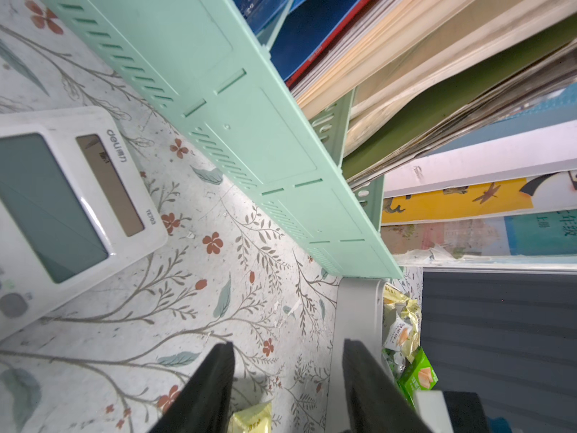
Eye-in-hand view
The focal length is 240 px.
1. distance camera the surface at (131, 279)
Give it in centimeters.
14.0cm
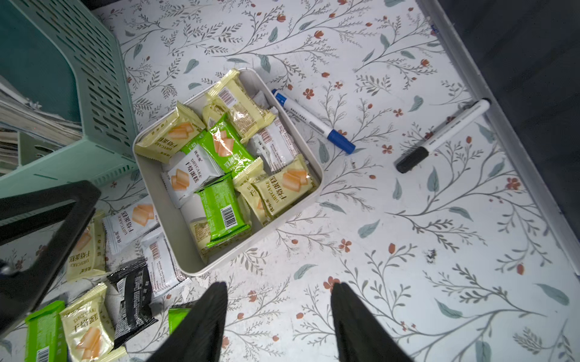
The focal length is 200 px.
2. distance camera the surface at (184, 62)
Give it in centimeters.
35.7cm
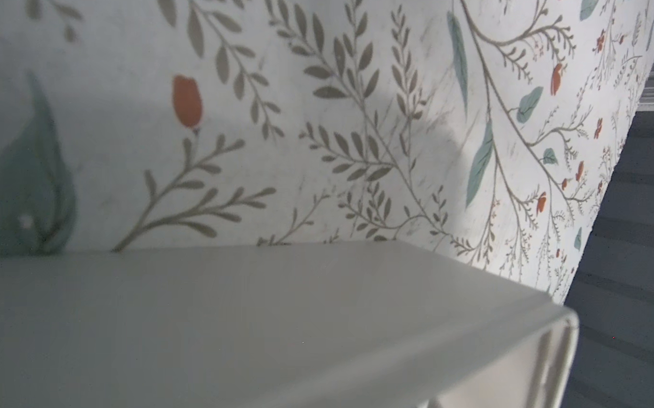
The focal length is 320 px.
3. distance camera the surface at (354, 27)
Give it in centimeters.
9.6cm
